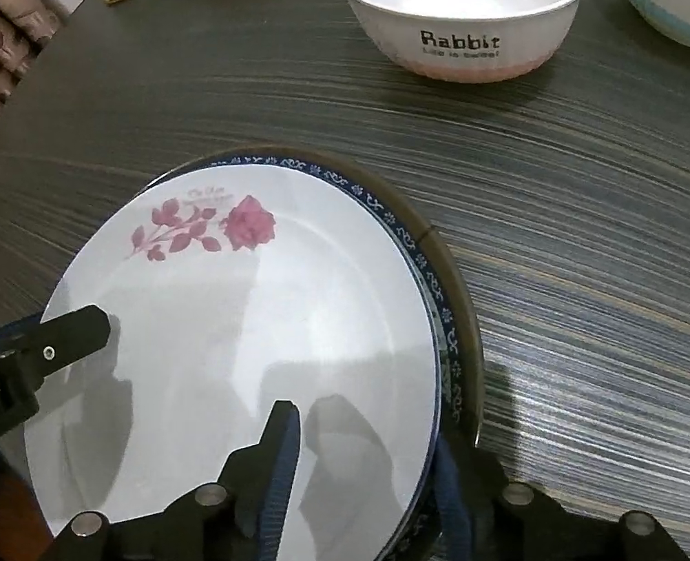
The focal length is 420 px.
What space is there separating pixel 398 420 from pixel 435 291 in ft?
0.129

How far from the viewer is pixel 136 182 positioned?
8.95 inches

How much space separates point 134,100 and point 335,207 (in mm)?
225

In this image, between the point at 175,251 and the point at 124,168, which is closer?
the point at 175,251

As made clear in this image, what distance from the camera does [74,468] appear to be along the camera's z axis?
5.22 inches

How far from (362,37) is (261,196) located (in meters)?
0.144

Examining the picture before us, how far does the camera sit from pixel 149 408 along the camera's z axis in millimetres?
142

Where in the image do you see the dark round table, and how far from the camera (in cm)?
(669, 320), 13.2 cm

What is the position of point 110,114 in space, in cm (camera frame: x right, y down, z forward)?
(-17.4, -12.5, 26.3)

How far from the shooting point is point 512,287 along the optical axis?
0.504ft

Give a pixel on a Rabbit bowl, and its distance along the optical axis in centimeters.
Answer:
(461, 2), 19.4 centimeters

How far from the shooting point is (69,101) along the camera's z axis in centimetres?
29.2

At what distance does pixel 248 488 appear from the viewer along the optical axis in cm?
7.9

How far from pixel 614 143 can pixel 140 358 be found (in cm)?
22.2

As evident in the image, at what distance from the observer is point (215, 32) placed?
0.261 meters

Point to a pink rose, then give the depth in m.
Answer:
[249,225], 0.141 m

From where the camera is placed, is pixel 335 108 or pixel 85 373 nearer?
pixel 85 373

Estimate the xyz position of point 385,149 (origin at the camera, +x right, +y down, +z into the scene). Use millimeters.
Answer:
(18, -60, 188)

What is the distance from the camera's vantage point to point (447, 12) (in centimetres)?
19.7

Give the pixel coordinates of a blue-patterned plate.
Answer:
(429,265)

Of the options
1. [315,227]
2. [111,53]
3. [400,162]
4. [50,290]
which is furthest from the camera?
[111,53]
